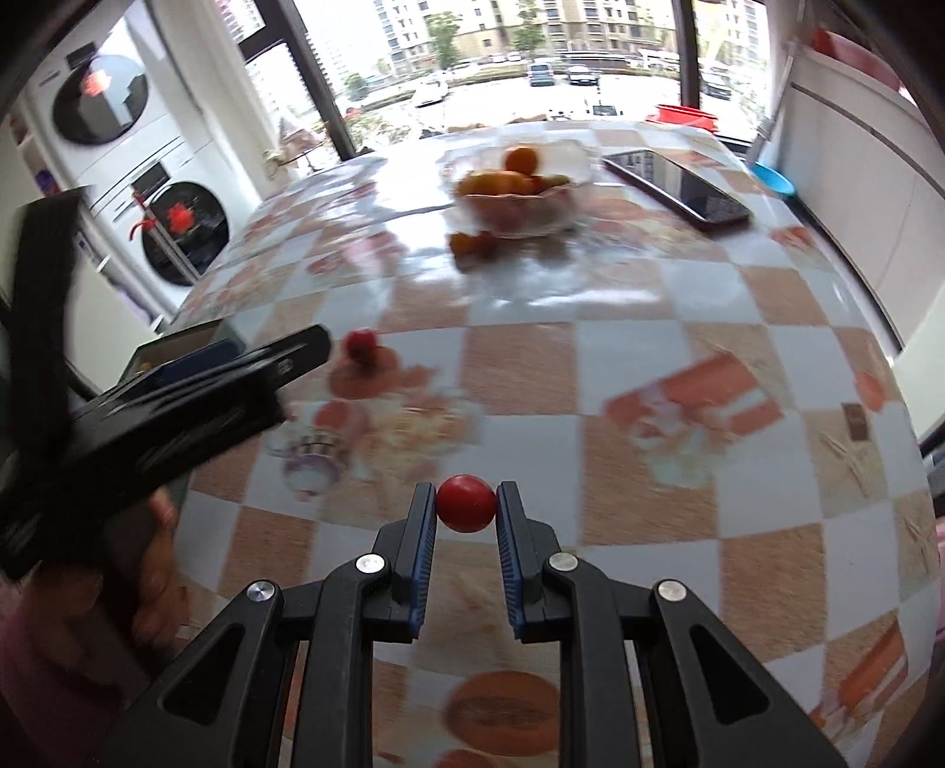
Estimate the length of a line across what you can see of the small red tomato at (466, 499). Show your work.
Physical size ≈ 1.9 cm
Opposite edges: (466, 474), (466, 533)
Apparent size = 533 - 474 = 59 px
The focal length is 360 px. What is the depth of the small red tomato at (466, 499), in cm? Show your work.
Distance from the camera = focal length * physical size / apparent size = 360 * 1.9 / 59 = 11.6 cm
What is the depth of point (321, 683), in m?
0.04
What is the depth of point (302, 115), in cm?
120.3
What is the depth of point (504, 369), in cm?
19.9
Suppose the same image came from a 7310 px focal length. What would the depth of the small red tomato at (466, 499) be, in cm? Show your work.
Distance from the camera = focal length * physical size / apparent size = 7310 * 1.9 / 59 = 235.4 cm
